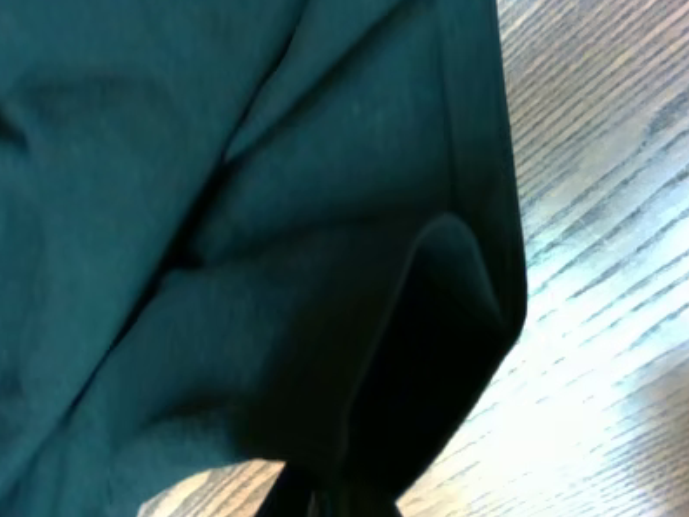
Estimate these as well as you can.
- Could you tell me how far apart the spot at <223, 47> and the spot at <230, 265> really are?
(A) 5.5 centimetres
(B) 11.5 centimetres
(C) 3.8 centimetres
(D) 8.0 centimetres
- (D) 8.0 centimetres
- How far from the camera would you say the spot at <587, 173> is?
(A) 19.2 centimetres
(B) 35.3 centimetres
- (A) 19.2 centimetres
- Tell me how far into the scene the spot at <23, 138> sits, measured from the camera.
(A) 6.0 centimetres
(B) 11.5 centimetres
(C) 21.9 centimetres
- (C) 21.9 centimetres
